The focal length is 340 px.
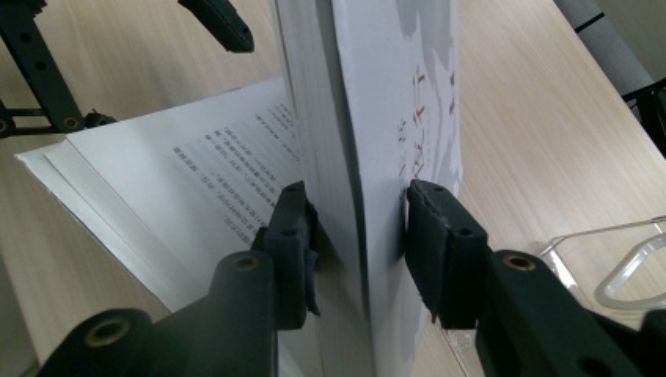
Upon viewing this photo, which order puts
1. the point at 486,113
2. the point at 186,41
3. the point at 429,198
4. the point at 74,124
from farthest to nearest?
1. the point at 486,113
2. the point at 186,41
3. the point at 74,124
4. the point at 429,198

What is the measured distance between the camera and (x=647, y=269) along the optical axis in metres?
0.333

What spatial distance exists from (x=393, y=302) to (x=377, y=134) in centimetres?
4.9

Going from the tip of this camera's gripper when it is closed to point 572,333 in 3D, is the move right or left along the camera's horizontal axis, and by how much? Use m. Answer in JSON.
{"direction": "right", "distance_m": 0.026}

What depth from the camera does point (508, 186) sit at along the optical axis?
0.317 m

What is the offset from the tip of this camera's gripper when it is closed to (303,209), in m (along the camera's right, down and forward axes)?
(-0.016, -0.001, -0.029)

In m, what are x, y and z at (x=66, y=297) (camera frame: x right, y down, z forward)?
(-0.155, 0.064, 0.197)

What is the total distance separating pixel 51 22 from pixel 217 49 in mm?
113

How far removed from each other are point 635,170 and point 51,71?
1.668 feet

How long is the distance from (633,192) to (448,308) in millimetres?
415

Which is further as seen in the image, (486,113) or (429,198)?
(486,113)

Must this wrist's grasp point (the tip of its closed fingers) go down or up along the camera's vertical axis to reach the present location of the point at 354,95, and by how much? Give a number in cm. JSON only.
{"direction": "up", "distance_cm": 2.6}

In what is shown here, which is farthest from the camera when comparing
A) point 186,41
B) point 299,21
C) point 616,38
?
point 616,38

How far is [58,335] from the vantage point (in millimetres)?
191

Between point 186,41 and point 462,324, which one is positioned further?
point 186,41

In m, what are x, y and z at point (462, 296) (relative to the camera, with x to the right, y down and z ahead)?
(0.029, 0.024, 0.075)

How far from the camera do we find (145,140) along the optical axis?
0.141 m

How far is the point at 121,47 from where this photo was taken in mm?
253

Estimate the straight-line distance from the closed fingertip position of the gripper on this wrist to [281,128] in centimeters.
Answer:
9.9

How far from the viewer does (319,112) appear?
2.89 inches

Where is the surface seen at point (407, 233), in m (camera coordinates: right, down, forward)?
(0.022, 0.013, 0.101)

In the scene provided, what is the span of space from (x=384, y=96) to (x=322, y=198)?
0.029 m

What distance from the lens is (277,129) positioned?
0.191 meters

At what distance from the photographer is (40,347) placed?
0.187m

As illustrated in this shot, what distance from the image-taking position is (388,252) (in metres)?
0.091

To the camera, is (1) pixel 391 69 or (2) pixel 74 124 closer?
(1) pixel 391 69

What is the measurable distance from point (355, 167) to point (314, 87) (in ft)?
0.063
